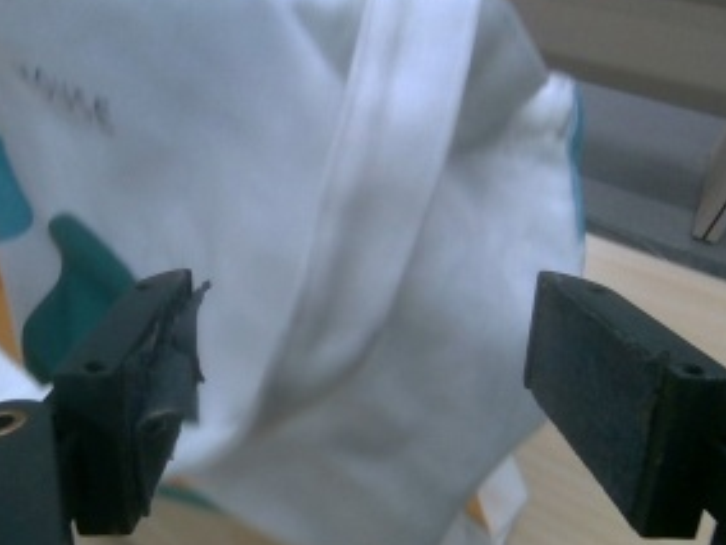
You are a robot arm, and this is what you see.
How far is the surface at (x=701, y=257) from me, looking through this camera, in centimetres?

149.2 cm.

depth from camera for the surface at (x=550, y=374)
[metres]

0.099 m.

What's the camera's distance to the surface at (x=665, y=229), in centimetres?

158.2 cm.

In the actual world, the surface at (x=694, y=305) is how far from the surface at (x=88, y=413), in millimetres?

447 mm.

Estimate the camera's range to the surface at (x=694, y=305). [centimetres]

42.1 cm.

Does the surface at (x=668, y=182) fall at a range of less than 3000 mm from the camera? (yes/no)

Yes.

